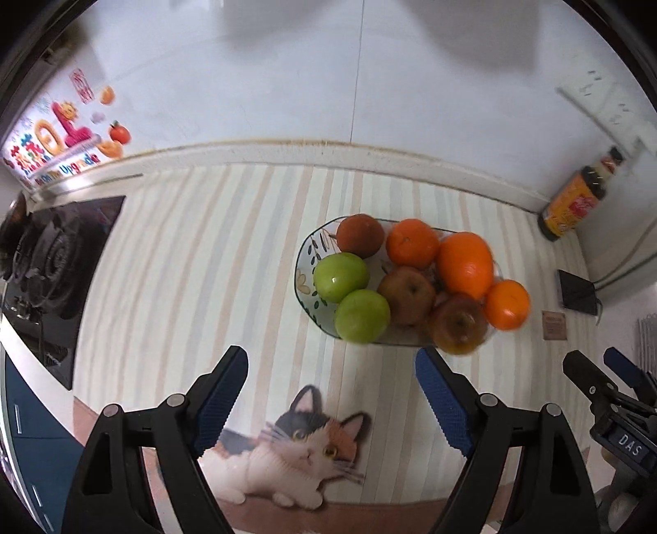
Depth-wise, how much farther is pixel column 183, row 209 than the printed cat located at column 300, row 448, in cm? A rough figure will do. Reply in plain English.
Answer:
By about 11 cm.
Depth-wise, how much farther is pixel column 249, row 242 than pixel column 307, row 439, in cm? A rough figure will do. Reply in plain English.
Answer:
By about 9 cm.
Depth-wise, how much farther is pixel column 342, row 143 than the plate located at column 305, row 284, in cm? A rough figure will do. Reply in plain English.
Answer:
By about 6 cm.
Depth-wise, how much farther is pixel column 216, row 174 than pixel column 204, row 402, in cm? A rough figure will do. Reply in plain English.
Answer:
By about 31 cm.
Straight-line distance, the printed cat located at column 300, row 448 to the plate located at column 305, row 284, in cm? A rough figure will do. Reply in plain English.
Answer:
Just about 19 cm.
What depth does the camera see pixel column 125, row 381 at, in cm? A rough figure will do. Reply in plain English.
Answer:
About 25 cm from the camera.
